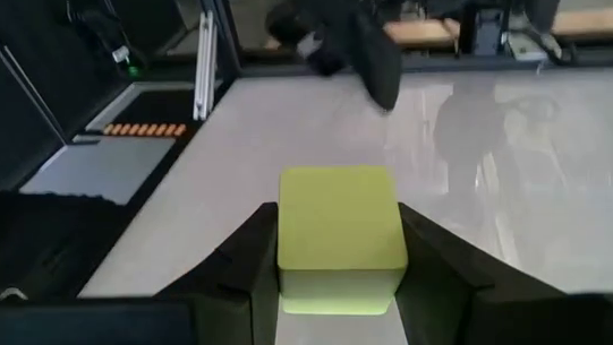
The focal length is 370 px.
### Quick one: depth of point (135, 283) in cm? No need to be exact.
32 centimeters

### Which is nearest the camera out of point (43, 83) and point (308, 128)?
point (308, 128)

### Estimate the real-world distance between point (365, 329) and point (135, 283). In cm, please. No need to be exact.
20 centimeters

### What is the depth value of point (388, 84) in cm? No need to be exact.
16 centimeters

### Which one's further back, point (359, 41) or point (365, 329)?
point (365, 329)

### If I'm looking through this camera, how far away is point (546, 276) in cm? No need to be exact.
27 centimeters

